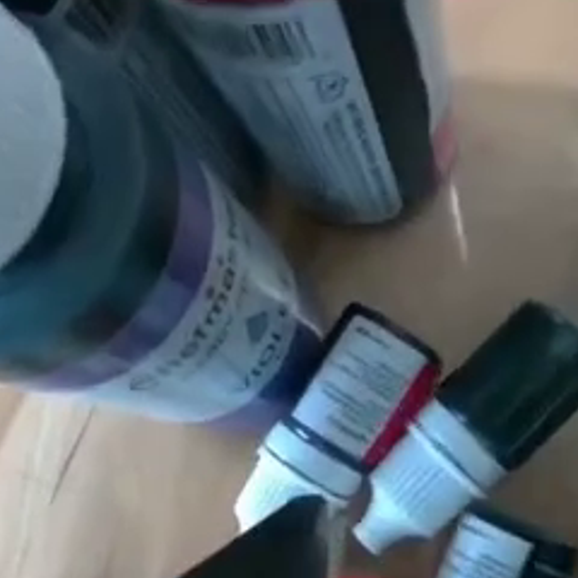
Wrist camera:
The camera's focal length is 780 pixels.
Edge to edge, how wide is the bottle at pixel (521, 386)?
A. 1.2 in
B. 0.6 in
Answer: B.
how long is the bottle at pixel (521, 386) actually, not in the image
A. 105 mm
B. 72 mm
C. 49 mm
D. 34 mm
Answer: C.
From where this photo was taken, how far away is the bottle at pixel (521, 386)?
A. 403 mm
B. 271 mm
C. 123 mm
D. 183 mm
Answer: C.
